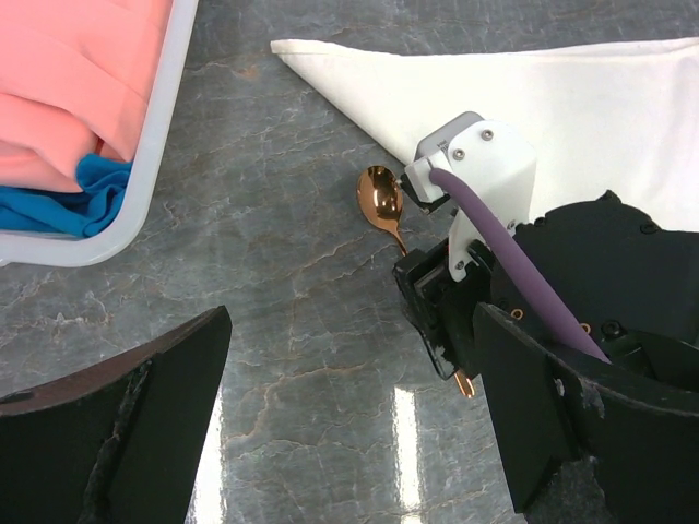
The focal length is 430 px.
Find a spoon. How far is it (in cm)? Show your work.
Pixel: (379, 195)
Edges: (363, 212), (402, 209)
Span in pixels = √((402 − 363)² + (212 − 209)²) = 39 px
Physical span ≈ 3.3 cm
Depth = focal length × physical span ÷ span in pixels = 430 × 3.3 ÷ 39 = 36.4 cm
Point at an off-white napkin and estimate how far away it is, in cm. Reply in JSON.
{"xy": [607, 111], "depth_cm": 43.6}
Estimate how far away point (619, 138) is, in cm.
43.3
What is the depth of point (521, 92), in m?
0.418
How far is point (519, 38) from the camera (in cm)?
43.0
